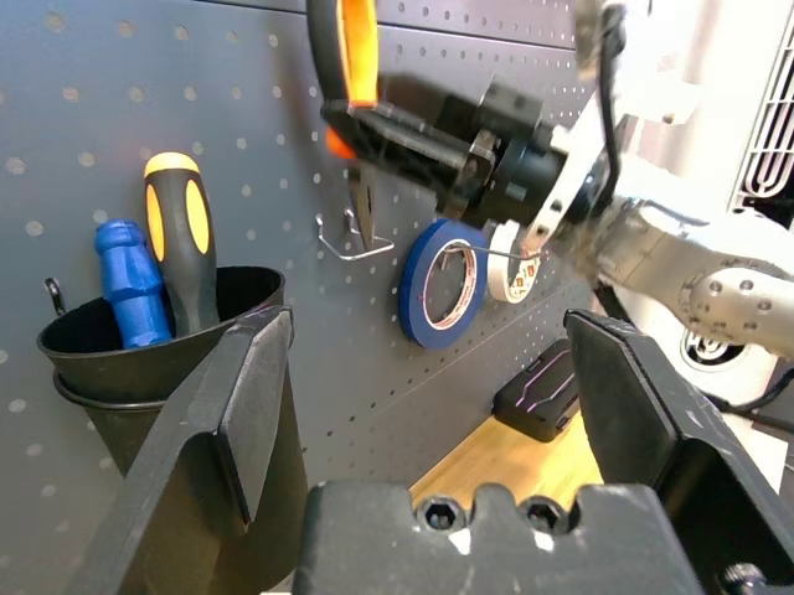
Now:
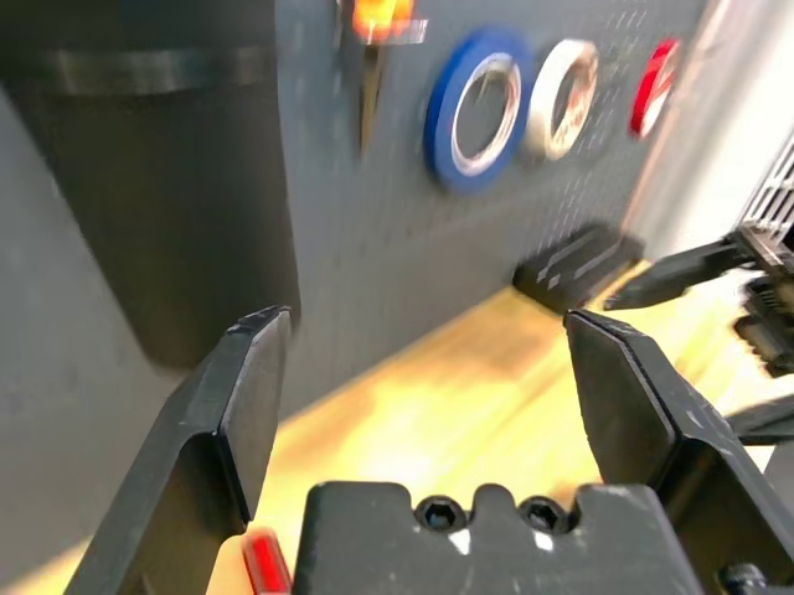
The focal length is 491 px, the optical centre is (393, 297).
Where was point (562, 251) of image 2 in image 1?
[534, 371]
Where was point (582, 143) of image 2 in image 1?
[536, 283]
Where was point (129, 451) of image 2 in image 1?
out of view
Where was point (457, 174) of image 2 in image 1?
[431, 332]
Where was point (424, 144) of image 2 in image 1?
[400, 318]
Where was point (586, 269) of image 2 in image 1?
[559, 391]
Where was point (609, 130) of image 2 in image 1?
[559, 265]
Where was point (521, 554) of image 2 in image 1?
on the gripper
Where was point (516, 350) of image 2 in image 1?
[505, 481]
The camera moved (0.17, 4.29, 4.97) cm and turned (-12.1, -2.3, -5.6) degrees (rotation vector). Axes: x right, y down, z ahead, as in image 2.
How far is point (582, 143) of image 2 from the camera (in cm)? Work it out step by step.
Match in image 1: (536, 283)
Lens distortion: small
With the camera's turn undone = (536, 283) rotated by (12.1, 2.3, 5.6) degrees = (568, 192)
Parallax in y = 192 − 143 = 49 px
Pixels from centre = 192 − 297 = -105 px
Depth = (focal length × move down − pixels from centre × move ahead) / parallax = (491 × 4.29 − (-105) × 4.97) / 49 = (2106.39 − (-521.85)) / 49 = 2628.24 / 49 = 53.6 cm
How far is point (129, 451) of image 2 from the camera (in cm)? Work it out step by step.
Match in image 1: out of view, so can't triangulate
Depth ≈ 30.2 cm
